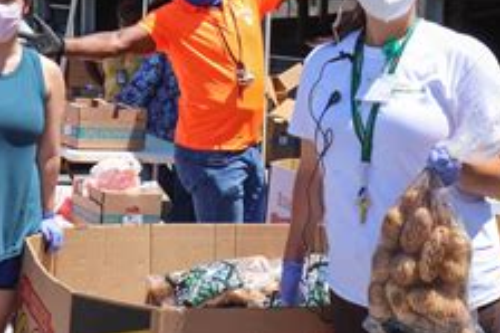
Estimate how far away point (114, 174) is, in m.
6.191
